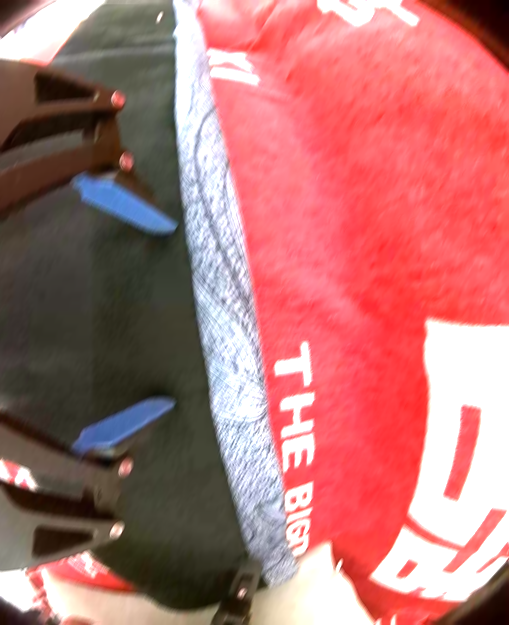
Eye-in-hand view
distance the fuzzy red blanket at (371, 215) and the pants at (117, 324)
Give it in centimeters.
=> It's about 15.5 cm.
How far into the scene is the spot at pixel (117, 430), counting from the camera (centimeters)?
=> The camera is 7.1 cm from the spot at pixel (117, 430).
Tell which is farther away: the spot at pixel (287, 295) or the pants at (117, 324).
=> The spot at pixel (287, 295) sits farther back.
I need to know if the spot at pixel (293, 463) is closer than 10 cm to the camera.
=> no
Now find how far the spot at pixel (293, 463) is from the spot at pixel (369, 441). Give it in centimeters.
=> Estimated: 6.0 cm.
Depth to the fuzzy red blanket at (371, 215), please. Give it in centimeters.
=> The camera is 12.4 cm from the fuzzy red blanket at (371, 215).
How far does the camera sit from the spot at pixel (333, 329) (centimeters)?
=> Depth: 14.6 cm.
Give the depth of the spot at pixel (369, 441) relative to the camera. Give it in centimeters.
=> Its depth is about 14.4 cm.
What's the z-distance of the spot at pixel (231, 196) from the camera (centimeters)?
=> Around 10.9 cm.
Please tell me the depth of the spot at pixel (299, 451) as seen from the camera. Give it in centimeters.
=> It's about 14.0 cm away.
